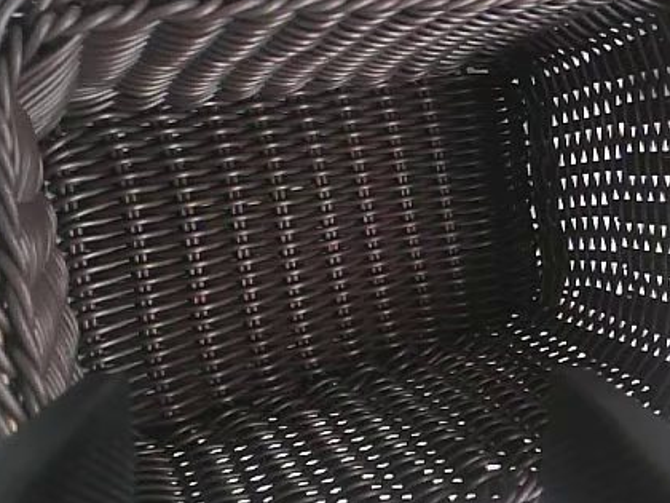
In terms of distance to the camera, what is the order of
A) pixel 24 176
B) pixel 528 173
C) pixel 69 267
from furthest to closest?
pixel 528 173 → pixel 69 267 → pixel 24 176

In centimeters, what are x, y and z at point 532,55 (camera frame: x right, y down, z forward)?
(8.4, -8.4, 35.0)

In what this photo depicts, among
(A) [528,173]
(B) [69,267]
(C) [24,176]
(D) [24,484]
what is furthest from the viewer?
(A) [528,173]

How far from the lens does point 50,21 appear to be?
0.19 metres

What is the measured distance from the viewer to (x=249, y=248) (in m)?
0.32

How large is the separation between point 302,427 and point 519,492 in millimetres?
83

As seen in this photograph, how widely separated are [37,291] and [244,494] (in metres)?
0.11

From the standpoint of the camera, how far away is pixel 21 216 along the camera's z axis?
198mm

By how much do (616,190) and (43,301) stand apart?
237 mm

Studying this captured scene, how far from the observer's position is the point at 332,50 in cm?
26.7

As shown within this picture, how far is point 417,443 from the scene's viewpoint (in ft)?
0.97

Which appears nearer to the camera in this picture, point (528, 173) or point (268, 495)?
point (268, 495)

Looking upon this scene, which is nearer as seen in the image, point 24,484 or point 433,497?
point 24,484

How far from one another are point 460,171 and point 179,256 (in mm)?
132

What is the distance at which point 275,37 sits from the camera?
0.805ft

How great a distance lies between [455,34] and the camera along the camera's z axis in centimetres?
28.9

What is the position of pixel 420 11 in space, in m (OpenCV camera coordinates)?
(0.026, -0.073, 0.248)

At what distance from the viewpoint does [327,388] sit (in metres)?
0.33

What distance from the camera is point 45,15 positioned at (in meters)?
0.19

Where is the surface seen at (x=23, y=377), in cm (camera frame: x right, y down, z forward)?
(-7.3, 3.0, 19.7)

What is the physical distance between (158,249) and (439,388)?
0.12 meters

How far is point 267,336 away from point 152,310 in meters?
0.05

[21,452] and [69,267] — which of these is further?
[69,267]
